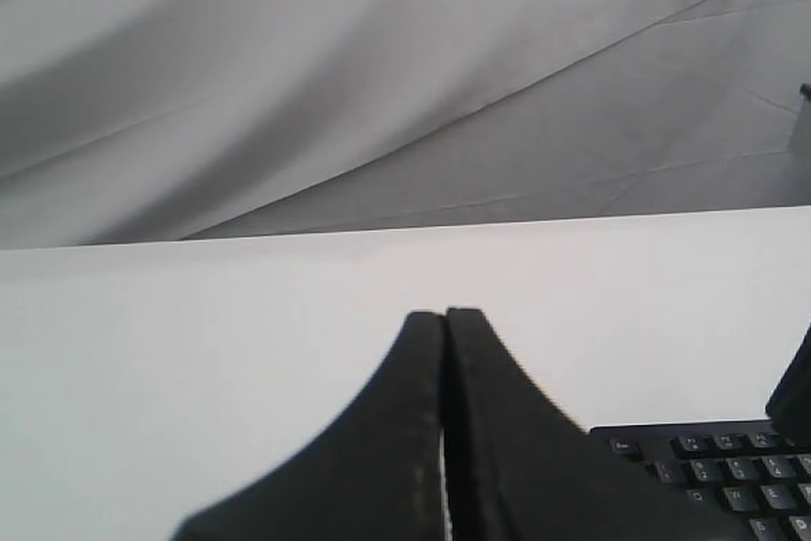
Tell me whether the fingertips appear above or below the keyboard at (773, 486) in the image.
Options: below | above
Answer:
above
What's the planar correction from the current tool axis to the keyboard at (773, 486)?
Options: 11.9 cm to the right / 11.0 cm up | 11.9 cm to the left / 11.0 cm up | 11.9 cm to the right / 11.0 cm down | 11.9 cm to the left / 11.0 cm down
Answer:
11.9 cm to the right / 11.0 cm down
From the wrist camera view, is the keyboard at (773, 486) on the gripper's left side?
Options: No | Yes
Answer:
No
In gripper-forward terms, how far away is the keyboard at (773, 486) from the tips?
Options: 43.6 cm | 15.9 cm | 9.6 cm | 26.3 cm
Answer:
9.6 cm
